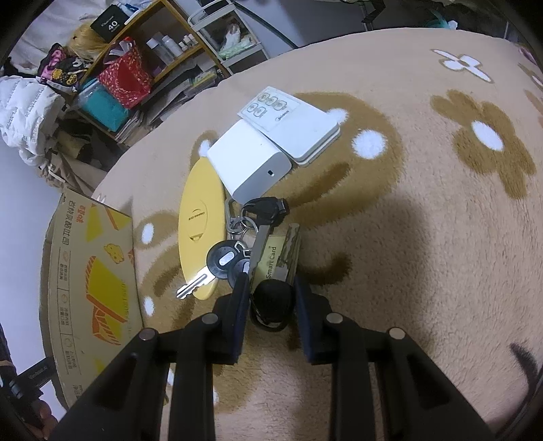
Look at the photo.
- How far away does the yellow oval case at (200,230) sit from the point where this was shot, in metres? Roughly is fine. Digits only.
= 0.18
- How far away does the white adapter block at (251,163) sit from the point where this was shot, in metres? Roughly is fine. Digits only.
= 0.15
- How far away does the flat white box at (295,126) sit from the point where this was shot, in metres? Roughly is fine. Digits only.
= 0.16
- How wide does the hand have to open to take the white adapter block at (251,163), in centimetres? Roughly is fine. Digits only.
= 5
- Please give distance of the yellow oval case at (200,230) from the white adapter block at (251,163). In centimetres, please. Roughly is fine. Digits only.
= 7
